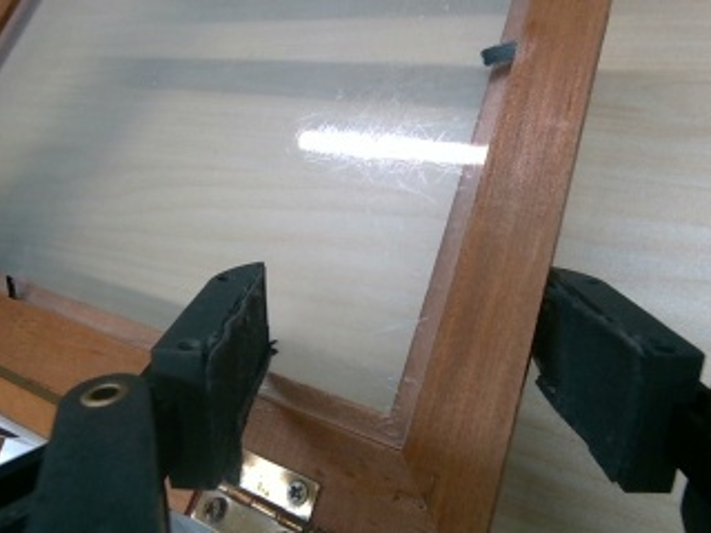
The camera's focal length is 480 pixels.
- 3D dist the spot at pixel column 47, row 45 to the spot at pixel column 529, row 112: 13 inches.
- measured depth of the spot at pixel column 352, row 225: 7 inches.
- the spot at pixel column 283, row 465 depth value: 3 inches.
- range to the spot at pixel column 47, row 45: 12 inches.
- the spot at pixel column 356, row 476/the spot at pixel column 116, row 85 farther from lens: The spot at pixel column 116, row 85.
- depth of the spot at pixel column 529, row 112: 4 inches.
